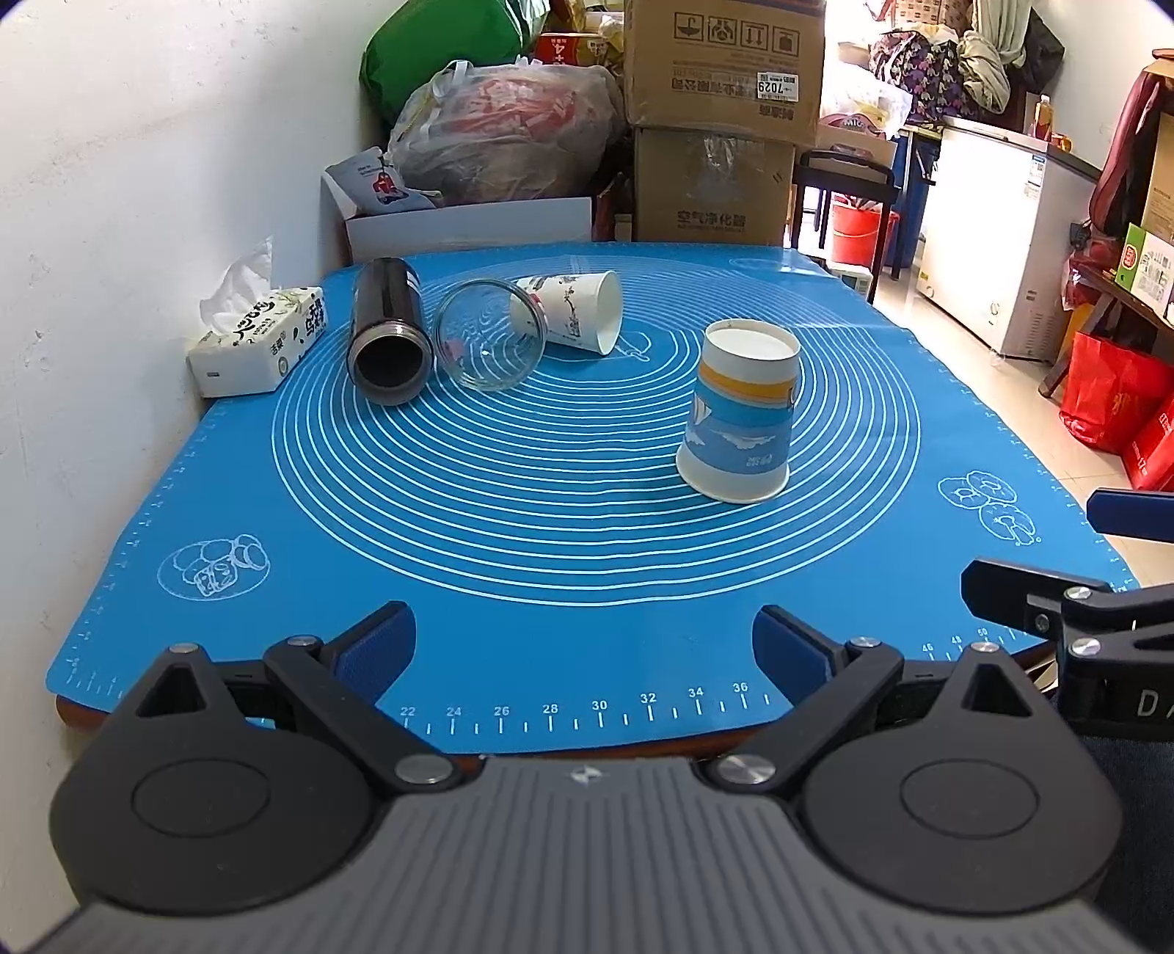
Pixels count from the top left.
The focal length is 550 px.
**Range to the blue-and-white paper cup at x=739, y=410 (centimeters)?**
About 27.4 centimeters.

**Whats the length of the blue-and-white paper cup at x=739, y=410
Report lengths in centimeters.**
About 10.4 centimeters.

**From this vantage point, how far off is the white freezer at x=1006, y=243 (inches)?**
About 56.3 inches.

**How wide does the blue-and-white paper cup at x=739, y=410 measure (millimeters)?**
About 55 millimeters.

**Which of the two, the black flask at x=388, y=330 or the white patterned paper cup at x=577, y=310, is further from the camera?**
The white patterned paper cup.

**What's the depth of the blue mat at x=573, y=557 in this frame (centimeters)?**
About 27.2 centimeters.

